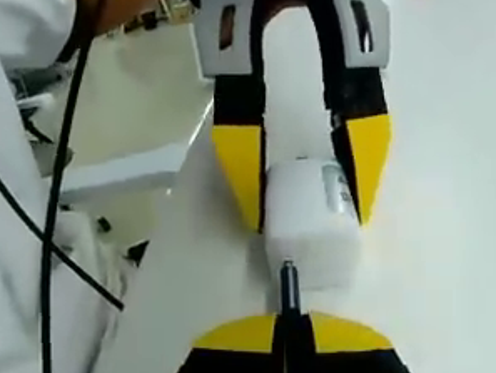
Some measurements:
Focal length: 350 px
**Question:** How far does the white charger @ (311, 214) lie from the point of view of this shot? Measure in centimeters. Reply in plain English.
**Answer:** From the lens, the white charger @ (311, 214) is about 13 cm away.

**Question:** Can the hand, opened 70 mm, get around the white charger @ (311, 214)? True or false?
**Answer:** true

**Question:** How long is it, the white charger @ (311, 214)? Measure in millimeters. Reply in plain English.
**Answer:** The maximum extent of the white charger @ (311, 214) is roughly 57 mm.

